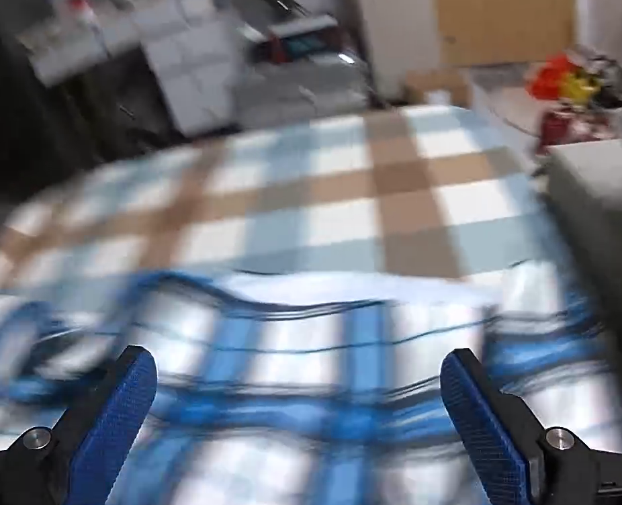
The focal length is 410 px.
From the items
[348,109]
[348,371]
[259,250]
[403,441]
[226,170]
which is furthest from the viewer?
[348,109]

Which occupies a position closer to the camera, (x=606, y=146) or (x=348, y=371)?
(x=348, y=371)

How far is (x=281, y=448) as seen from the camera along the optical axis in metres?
0.17

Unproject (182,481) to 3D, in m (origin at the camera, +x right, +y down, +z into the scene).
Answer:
(-0.054, 0.098, 0.151)

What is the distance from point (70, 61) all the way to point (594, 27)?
2.28m

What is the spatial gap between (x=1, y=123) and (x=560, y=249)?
6.897 ft

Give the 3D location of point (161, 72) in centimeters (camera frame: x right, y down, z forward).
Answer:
(-55.7, -66.8, 136.9)

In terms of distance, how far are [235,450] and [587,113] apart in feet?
4.38

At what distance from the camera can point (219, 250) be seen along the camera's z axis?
0.37 metres

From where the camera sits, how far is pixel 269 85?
1.20 meters

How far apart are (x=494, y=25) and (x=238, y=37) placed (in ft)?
3.76

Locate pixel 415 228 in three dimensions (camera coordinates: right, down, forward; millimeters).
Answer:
(85, -19, 327)

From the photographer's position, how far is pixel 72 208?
1.700 feet

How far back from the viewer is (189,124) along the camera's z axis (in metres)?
1.51

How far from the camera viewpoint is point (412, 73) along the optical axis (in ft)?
4.30

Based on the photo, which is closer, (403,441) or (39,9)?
(403,441)

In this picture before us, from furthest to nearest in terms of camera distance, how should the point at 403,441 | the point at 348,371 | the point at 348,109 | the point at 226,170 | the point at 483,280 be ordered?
the point at 348,109, the point at 226,170, the point at 483,280, the point at 348,371, the point at 403,441

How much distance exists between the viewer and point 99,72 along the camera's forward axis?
146.8 centimetres

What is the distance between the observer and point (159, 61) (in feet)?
4.39

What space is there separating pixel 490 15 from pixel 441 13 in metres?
0.23

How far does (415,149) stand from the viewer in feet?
1.40

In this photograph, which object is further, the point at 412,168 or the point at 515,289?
the point at 412,168

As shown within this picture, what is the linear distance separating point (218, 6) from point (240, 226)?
4.143 ft
